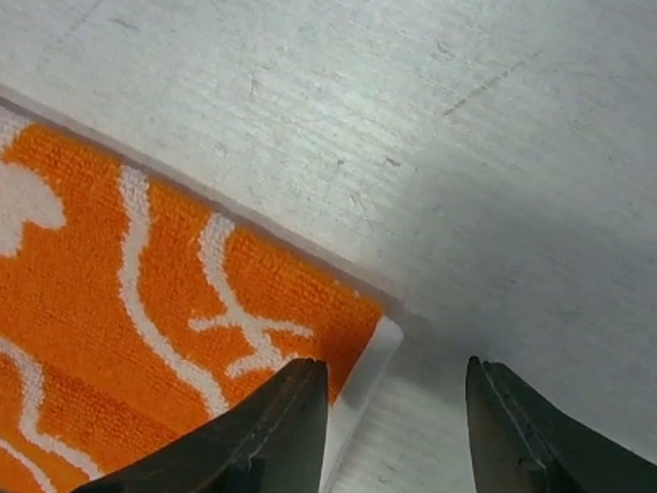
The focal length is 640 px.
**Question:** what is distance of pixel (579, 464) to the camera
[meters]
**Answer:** about 0.077 m

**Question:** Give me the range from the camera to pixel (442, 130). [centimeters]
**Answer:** about 13.2 cm

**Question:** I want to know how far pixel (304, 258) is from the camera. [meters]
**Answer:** about 0.157 m

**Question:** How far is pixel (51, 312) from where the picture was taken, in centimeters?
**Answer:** about 19.4 cm

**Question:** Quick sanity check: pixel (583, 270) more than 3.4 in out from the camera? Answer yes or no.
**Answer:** yes

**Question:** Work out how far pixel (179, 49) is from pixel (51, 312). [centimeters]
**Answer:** about 9.1 cm

